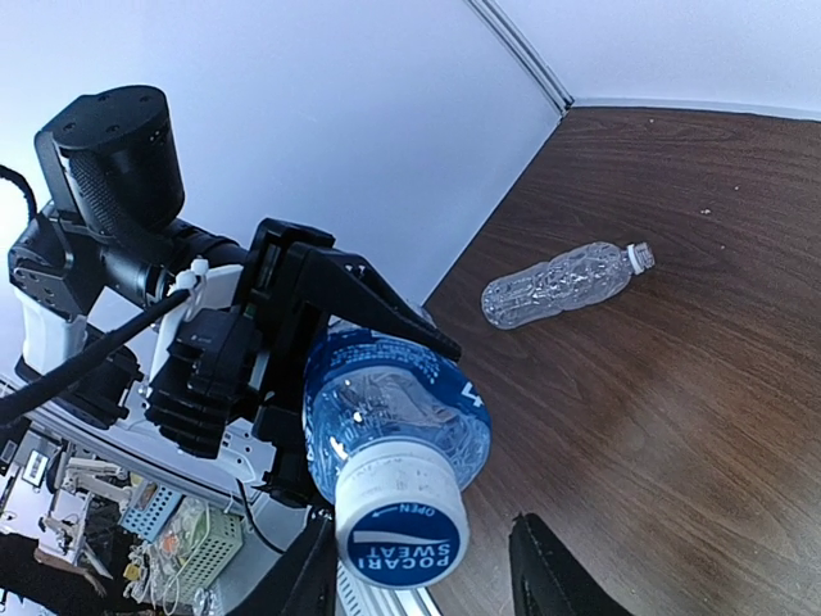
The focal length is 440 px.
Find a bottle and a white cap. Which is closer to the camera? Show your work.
Bottle: at (588, 275), depth ≈ 43.9 cm
White cap: at (403, 533), depth ≈ 8.2 cm
Compare the depths: 8.2 < 43.9
Closer: white cap
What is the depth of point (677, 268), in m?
0.41
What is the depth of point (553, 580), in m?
0.06
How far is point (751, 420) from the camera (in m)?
0.28
